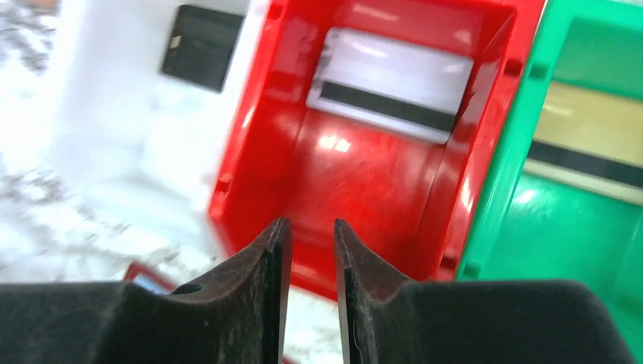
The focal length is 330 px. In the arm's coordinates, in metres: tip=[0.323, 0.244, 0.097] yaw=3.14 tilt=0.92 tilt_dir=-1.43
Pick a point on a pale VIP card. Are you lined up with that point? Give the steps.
Pale VIP card: pixel (389, 83)
Where the gripper would land, going straight down: (338, 215)
Gap right in the image: about 0.037 m
Gap up in the image: about 0.083 m
Image right, in the arm's axes = (cos(yaw), sin(yaw)) = (cos(3.14), sin(3.14)) = (-1.000, 0.002)
Image up, in the arm's axes = (-sin(yaw), cos(yaw)) = (-0.002, -1.000)
Move = gap right * image right + gap up * image up = 0.037 * (-1.000, 0.002) + 0.083 * (-0.002, -1.000) = (-0.037, -0.083) m
Goal = tip + move = (0.323, 0.244) + (-0.037, -0.083) = (0.286, 0.161) m
Length of the move = sqrt((-0.037)^2 + (-0.083)^2) = 0.091 m
Lined up (within 0.02 m)? 0.091 >= 0.02, so no
